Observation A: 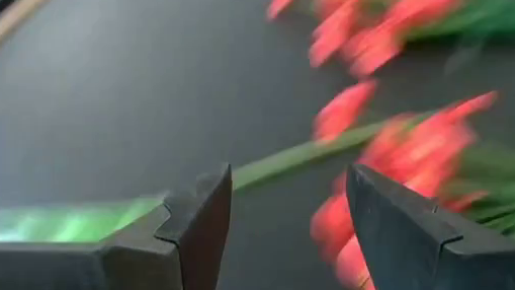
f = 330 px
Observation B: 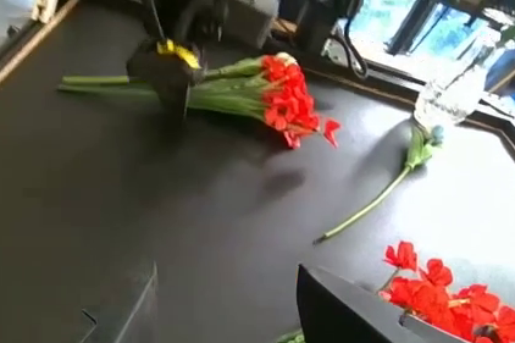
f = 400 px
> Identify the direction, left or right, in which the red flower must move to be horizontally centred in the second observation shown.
left
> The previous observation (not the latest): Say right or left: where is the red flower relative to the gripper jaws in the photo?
right
